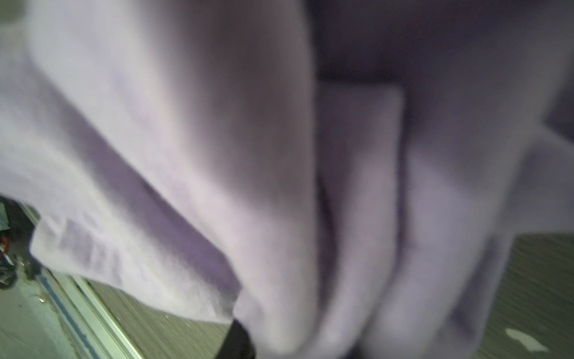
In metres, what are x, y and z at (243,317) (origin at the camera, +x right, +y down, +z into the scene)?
(-0.010, 0.042, 0.067)

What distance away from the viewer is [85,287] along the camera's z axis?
0.752ft

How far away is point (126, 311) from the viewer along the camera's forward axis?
7.88 inches

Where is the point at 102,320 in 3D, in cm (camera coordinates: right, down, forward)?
(-18.8, 14.2, 21.9)

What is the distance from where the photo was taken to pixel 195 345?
164mm

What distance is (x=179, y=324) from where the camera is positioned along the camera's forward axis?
0.556 feet

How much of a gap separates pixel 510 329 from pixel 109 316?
31.2 cm

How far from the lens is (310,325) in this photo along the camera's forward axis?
0.069m

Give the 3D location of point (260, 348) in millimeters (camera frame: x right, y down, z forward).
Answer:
(-5, 51, 66)

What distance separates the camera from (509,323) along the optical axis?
8.4cm

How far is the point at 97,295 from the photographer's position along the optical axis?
22.2cm

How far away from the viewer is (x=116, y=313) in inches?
8.21

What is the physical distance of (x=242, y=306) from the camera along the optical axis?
0.218 feet
